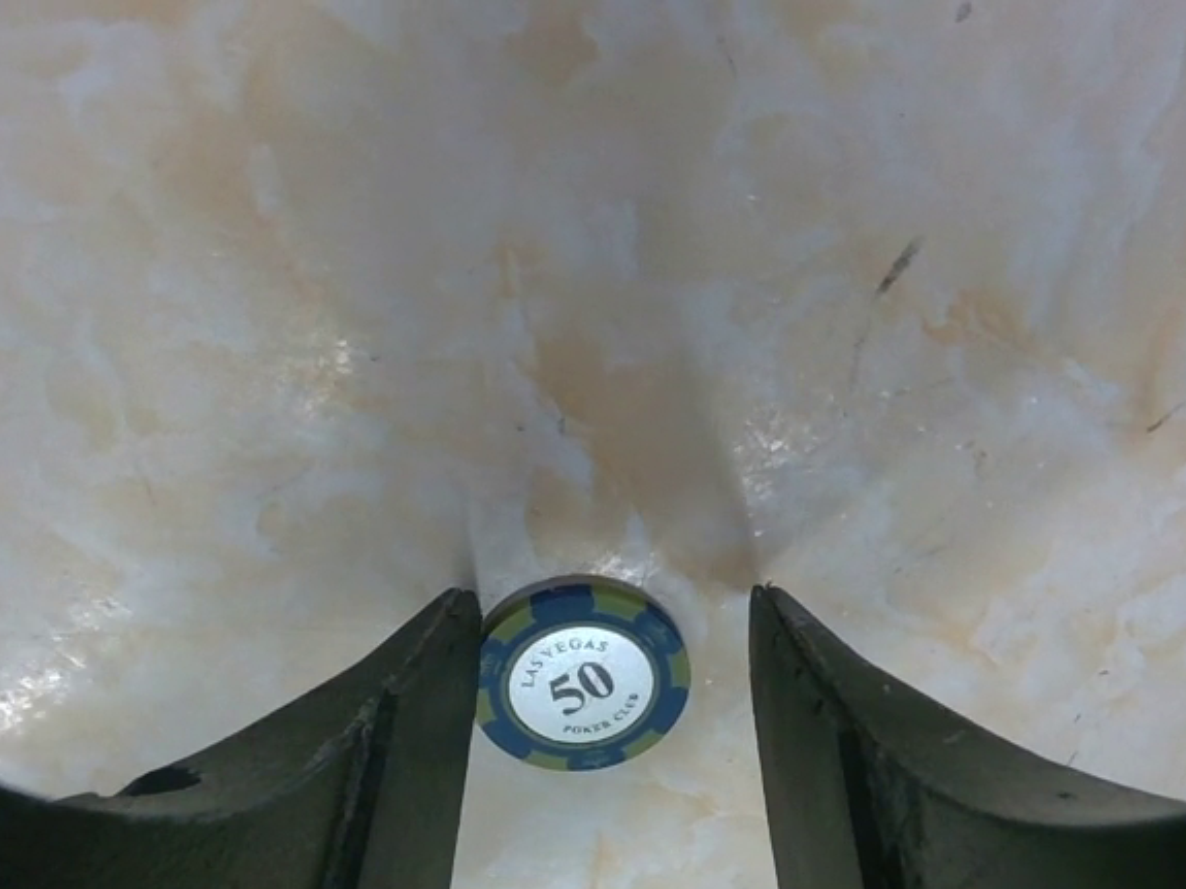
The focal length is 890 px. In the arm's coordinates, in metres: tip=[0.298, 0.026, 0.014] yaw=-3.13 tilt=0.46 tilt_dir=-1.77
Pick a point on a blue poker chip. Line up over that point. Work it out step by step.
Blue poker chip: at (582, 681)
Where the gripper would land: (612, 606)
Error right in the picture ≈ -0.005 m
Error up in the picture ≈ -0.015 m
Picture right, in the arm's axes = (cos(yaw), sin(yaw)) = (cos(-3.13), sin(-3.13)) = (-1.000, -0.012)
Picture up, in the arm's axes = (-sin(yaw), cos(yaw)) = (0.012, -1.000)
Move = error right × picture right + error up × picture up = -0.005 × (-1.000, -0.012) + (-0.015) × (0.012, -1.000) = (0.005, 0.015) m
Goal = tip + move = (0.298, 0.026) + (0.005, 0.015) = (0.303, 0.041) m
Length of the move = √(0.005² + 0.015²) = 0.016 m
Already lined up (within 0.02 m)? 0.016 < 0.02, so yes
